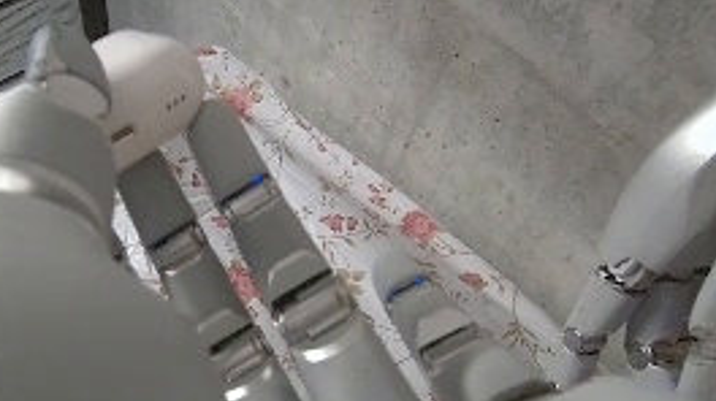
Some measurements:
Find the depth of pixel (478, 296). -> The camera is 0.958 m from pixel (478, 296).
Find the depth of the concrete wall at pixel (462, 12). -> The camera is 0.993 m from the concrete wall at pixel (462, 12).
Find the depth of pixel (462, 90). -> The camera is 1.044 m from pixel (462, 90).
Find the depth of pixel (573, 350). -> The camera is 0.349 m from pixel (573, 350).
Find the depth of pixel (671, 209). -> The camera is 0.293 m from pixel (671, 209).
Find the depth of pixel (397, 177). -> The camera is 1.217 m from pixel (397, 177).
